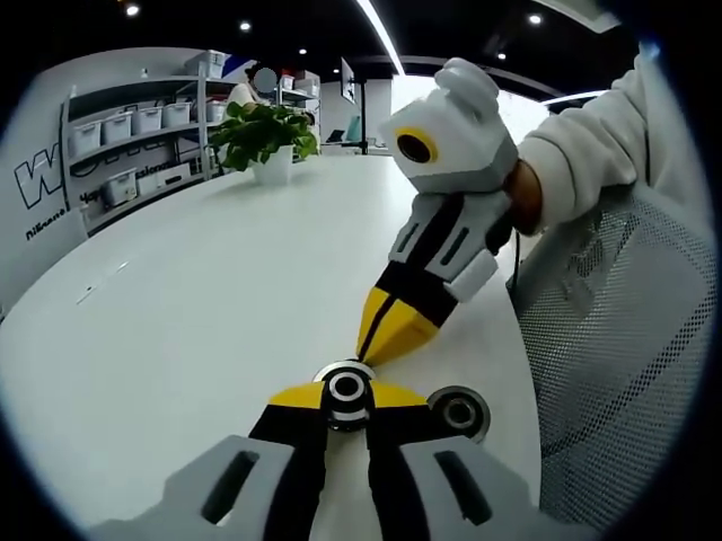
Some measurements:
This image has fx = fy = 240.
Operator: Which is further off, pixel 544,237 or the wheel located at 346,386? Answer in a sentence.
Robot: Comparing how far pixel 544,237 and the wheel located at 346,386 are from the camera, the farther is pixel 544,237.
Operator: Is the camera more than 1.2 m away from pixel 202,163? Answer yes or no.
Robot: Yes
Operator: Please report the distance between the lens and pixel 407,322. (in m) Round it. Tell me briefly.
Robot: The camera sees pixel 407,322 at a depth of 0.13 m.
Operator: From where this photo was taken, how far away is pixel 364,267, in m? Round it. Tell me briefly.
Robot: Pixel 364,267 is at a depth of 0.27 m.
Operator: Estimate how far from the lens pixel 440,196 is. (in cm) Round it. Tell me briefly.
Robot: Measured from the camera, pixel 440,196 is 16 cm away.
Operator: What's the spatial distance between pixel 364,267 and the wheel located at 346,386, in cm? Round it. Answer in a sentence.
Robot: The distance of pixel 364,267 from the wheel located at 346,386 is about 16 cm.
